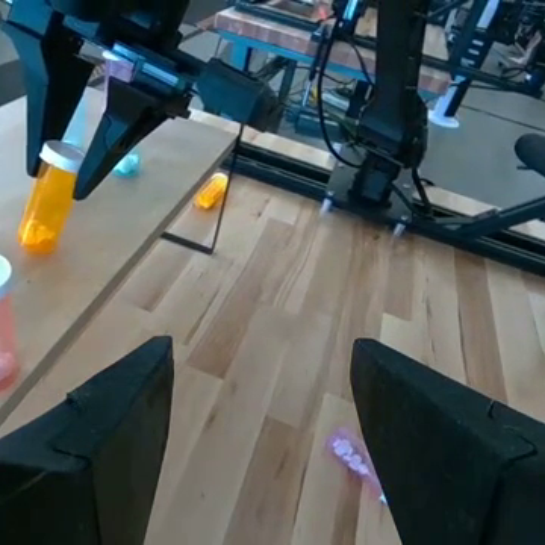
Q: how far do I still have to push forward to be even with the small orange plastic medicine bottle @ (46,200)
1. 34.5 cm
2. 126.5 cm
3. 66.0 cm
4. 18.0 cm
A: 4. 18.0 cm
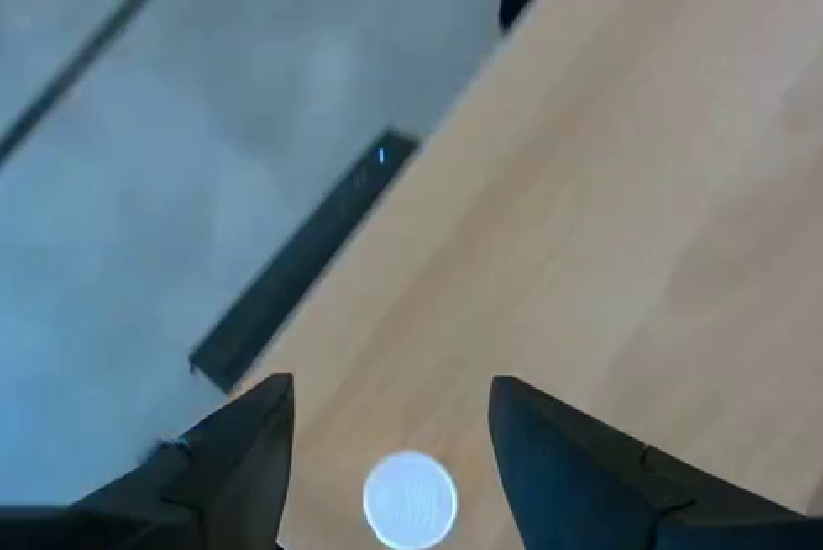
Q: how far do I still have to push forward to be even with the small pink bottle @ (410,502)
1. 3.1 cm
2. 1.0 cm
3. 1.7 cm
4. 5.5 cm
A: 1. 3.1 cm
